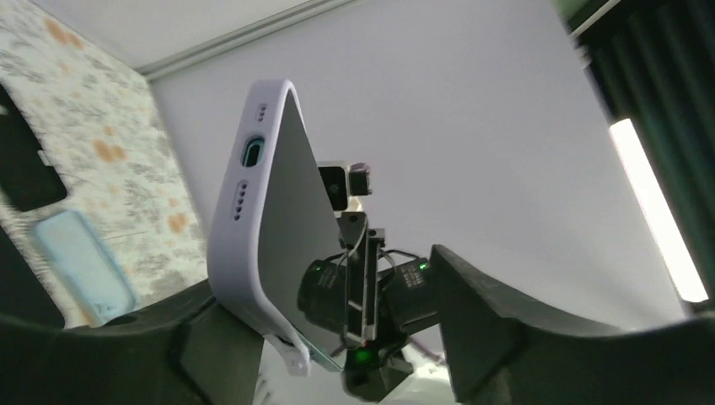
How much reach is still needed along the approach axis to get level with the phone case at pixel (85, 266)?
Roughly 5.5 in.
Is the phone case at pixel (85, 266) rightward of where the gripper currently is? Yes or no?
No
